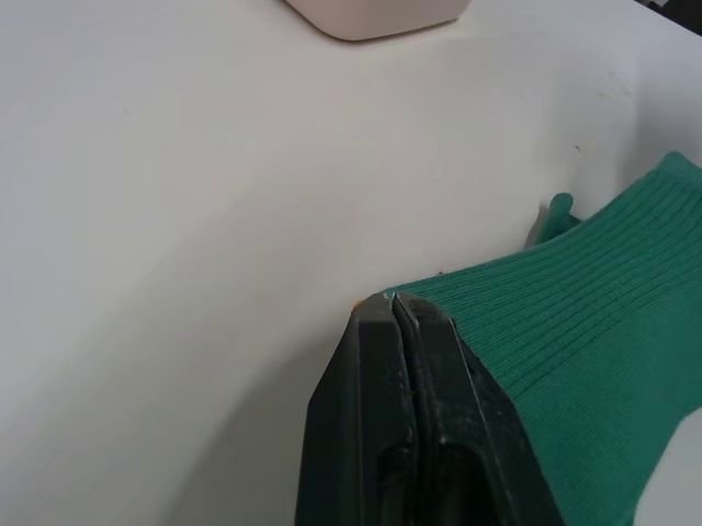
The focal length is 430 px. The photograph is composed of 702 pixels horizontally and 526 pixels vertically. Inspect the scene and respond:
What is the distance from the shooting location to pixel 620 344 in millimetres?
129

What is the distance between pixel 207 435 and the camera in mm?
129

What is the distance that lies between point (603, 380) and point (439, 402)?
8.5 cm

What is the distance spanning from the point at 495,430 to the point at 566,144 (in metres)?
0.29

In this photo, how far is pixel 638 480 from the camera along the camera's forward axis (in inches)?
4.60

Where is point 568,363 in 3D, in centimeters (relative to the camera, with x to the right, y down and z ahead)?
(6.0, 2.8, 11.9)

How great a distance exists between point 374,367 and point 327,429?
1.1cm

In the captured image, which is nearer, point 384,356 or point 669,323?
point 384,356

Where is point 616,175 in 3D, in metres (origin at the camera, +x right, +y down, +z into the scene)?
(0.177, -0.058, 0.285)

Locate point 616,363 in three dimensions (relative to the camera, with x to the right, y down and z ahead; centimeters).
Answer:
(7.8, 2.9, 12.5)

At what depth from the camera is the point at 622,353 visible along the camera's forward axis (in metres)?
0.13

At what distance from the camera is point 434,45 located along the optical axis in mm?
327

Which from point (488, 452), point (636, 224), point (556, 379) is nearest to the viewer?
point (488, 452)

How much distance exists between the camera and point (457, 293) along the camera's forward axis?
12.3 cm

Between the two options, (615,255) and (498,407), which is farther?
(615,255)

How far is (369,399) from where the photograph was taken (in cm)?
6.0

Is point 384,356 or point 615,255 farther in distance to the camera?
point 615,255

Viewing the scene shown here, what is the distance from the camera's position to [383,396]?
61mm

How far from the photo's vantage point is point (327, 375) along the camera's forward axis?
0.07m

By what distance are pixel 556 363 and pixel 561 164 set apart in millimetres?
198

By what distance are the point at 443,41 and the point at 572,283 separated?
10.55 inches

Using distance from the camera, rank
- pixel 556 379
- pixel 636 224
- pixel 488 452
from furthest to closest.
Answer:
pixel 636 224 > pixel 556 379 > pixel 488 452
